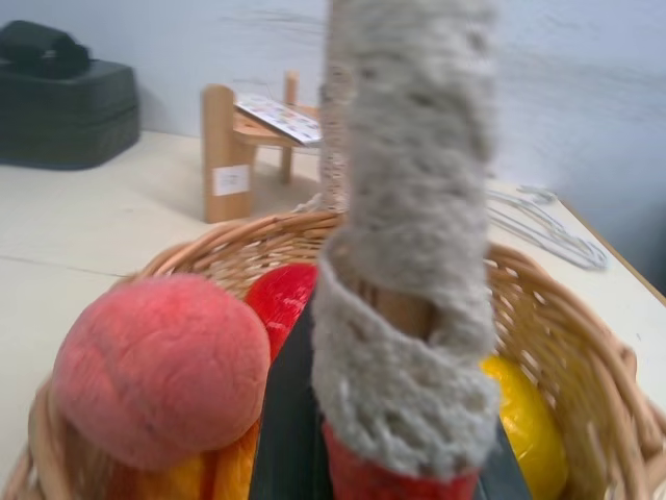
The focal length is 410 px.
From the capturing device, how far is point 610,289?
431 mm

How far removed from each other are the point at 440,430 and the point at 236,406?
8.7 cm

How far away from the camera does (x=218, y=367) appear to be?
0.119 m

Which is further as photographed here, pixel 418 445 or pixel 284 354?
pixel 284 354

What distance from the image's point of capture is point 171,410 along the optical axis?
113 mm

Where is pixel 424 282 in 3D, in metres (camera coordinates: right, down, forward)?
(0.013, 0.004, 0.053)

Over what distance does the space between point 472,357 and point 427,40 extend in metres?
0.041

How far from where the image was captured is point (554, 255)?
486 millimetres

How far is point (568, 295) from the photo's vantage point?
0.184m

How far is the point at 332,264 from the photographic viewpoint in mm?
60

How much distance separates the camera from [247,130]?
0.395 m

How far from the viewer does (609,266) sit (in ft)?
1.556

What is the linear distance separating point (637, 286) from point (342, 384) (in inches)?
20.21

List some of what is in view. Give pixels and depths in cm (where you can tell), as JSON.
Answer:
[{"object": "handle", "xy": [405, 344], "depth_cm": 5.1}, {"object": "small red fruit", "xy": [281, 297]}]

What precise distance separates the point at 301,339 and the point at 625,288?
0.488 meters

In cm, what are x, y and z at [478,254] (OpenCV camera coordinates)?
(2.0, 0.1, 5.5)
